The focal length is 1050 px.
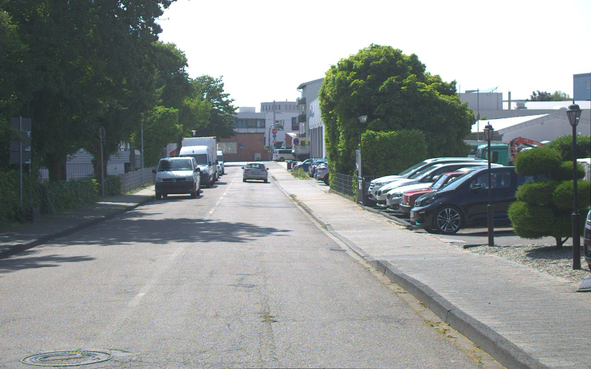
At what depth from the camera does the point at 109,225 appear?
2966 cm

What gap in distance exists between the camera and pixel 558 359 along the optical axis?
8.10m

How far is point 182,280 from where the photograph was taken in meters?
14.4

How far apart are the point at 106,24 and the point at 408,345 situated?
79.2 ft

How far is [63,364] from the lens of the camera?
8.19 meters

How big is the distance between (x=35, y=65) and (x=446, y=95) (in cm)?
1868

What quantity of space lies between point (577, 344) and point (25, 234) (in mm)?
18264

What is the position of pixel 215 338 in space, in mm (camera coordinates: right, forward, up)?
(-697, 9459, -1402)

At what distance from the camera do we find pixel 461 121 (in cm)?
4297

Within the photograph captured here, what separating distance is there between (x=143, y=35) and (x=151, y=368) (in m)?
26.9

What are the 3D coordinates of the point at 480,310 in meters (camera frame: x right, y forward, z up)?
(1.93, 10.88, -1.33)

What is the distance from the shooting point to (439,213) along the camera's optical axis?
2491 centimetres

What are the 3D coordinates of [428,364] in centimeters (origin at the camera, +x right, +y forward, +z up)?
(106, 831, -144)

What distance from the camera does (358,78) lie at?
1675 inches

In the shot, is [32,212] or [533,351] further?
[32,212]

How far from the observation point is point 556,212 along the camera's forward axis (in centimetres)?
1632

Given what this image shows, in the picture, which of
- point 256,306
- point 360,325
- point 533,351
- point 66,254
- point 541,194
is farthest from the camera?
point 66,254

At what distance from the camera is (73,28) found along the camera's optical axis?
31026mm

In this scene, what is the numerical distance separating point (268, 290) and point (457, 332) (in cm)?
360

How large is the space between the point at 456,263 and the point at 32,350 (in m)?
8.83

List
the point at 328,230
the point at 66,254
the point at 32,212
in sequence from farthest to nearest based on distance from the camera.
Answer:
1. the point at 32,212
2. the point at 328,230
3. the point at 66,254

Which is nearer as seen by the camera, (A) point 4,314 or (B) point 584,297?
(A) point 4,314

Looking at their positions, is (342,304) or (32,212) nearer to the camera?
(342,304)
